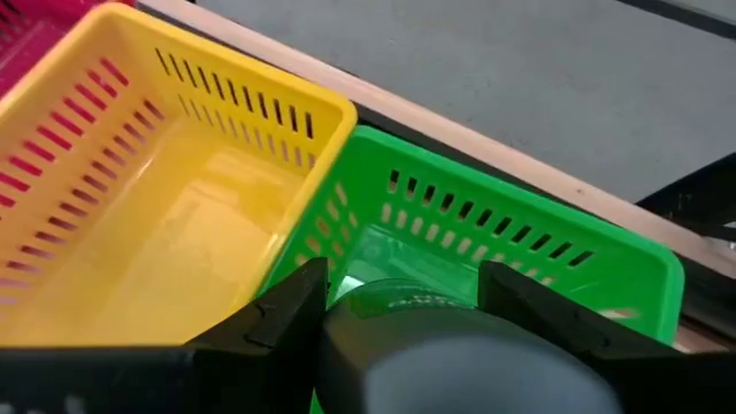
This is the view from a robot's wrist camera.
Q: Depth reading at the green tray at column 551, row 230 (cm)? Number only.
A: 12.3
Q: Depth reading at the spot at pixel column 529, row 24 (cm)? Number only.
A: 132.1
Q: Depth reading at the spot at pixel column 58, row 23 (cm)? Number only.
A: 20.7
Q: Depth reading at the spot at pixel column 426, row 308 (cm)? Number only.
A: 7.1
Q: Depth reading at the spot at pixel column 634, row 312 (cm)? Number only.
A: 11.5
